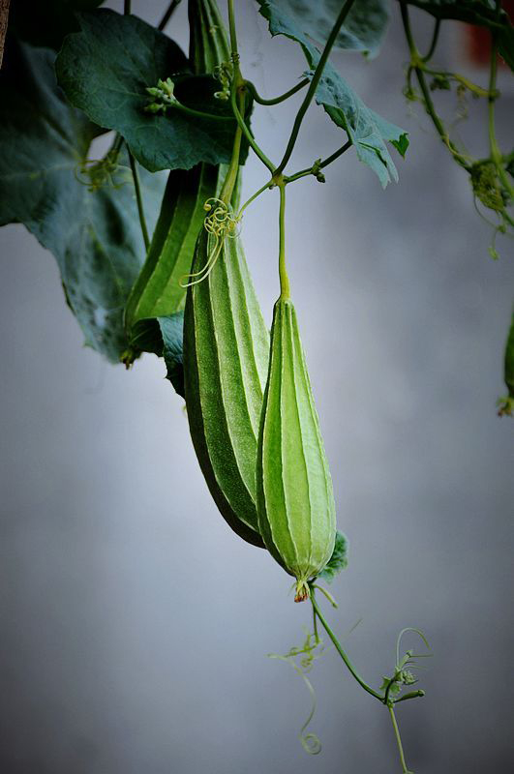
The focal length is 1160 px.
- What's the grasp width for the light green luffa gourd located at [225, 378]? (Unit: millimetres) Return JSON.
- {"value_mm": 52}
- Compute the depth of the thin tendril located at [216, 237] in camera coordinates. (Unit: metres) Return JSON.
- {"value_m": 0.777}
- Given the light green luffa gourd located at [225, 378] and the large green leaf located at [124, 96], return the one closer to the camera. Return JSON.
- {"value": "light green luffa gourd"}
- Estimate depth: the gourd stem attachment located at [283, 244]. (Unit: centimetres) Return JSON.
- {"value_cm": 73.6}
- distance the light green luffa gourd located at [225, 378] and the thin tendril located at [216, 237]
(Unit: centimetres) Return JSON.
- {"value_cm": 9.6}
